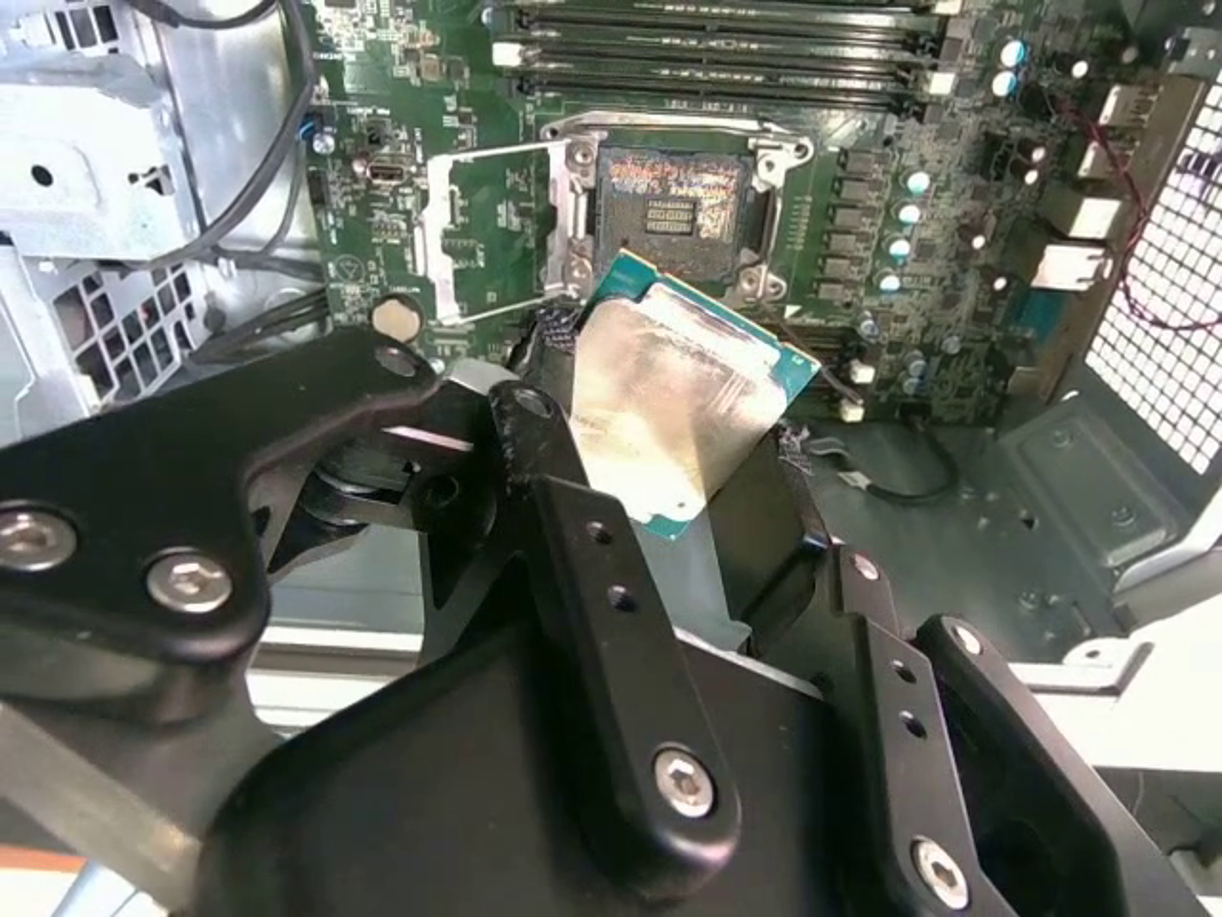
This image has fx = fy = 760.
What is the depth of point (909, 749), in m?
0.080
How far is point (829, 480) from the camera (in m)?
0.326
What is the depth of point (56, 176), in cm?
21.6
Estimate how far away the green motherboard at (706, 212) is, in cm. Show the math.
Physical span ≈ 28.9 cm
Edges: (316, 212), (1045, 212)
Span in the image = 1045 − 316 = 729 px
Depth = focal length × physical span / span in the image = 760 × 28.9 / 729 = 30.1 cm
